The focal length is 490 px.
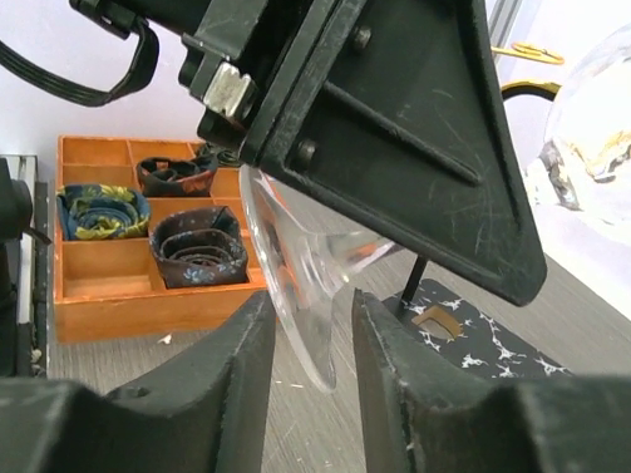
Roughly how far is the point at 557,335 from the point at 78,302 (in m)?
0.531

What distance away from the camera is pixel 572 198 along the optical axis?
0.130 meters

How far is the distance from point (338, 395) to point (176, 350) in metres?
0.152

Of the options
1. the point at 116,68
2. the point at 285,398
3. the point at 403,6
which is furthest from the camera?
the point at 116,68

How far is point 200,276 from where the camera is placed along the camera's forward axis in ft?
1.491

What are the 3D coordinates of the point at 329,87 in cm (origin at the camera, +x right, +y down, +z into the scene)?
(0.3, -3.4, 11.1)

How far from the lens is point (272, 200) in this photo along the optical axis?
0.120 meters

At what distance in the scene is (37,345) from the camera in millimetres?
420

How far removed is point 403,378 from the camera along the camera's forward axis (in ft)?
0.264

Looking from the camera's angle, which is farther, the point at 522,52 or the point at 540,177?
the point at 522,52

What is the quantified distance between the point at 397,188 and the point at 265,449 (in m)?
0.318

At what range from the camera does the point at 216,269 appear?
18.19 inches

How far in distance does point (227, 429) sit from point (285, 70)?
0.073 meters

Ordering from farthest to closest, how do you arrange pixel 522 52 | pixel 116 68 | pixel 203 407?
pixel 116 68 → pixel 522 52 → pixel 203 407

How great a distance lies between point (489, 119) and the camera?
122 mm

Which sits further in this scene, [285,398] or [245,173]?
[285,398]

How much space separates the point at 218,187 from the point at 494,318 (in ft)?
1.293

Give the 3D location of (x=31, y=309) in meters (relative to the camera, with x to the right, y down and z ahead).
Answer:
(-0.261, 0.067, 0.451)

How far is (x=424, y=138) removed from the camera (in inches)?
4.79

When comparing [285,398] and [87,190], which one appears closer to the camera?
[285,398]

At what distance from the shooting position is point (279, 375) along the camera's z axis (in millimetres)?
448

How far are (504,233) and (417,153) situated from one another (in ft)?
0.104

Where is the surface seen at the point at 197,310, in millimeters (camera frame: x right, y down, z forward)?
(-110, 69, 462)
